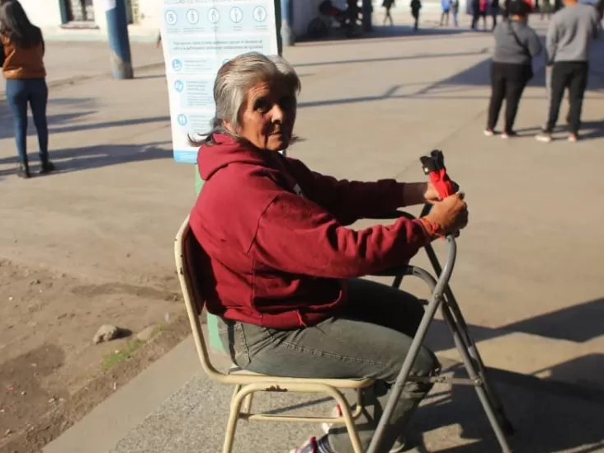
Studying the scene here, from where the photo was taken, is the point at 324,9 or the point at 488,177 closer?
the point at 488,177

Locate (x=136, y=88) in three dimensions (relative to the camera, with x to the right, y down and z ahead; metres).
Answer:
(-3.17, -2.64, 13.38)

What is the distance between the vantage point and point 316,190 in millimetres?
2472

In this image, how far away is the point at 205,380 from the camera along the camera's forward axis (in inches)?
121

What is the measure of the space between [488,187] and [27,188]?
4.43 meters

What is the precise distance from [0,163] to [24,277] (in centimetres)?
351

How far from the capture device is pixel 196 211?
2.10 m

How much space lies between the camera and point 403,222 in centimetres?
191

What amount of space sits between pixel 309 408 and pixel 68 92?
38.6 ft

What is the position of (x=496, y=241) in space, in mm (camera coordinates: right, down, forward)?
(1465, 112, 5077)

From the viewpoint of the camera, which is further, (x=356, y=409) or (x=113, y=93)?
(x=113, y=93)

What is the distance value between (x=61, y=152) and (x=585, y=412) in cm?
707

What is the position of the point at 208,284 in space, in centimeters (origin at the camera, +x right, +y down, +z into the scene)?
(-30, 19, 220)

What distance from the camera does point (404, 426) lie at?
2209 millimetres

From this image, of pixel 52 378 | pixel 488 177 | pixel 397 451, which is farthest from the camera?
pixel 488 177

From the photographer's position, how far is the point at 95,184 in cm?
684

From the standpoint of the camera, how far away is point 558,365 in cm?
319

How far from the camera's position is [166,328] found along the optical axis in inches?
148

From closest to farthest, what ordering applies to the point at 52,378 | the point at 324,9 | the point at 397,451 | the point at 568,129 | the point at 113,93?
the point at 397,451 < the point at 52,378 < the point at 568,129 < the point at 113,93 < the point at 324,9

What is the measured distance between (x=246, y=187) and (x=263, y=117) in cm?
29

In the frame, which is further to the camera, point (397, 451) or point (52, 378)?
point (52, 378)

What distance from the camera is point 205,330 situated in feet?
11.7

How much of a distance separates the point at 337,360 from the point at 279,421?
451mm
